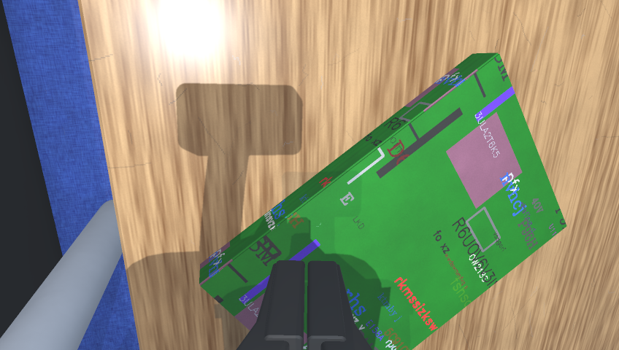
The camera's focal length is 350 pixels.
Prompt: What move in the plane normal to the approach direction makes the tool tip face pixel (463,298) head-on in cm? Use signs: + is right and down.
Response: 11.8, 10.0

Prompt: Estimate the distance from the fingertips to the book. Answer in cm.
Response: 12.3

Prompt: whats the distance to pixel (289,214) from the gripper fingers
Answer in cm.
Response: 8.4

Prompt: On which side, left or right, of the fingers is pixel (591,109)?
Response: right

Prompt: How far forward until the jaws are level with pixel (463,298) in cm?
Response: 11.3

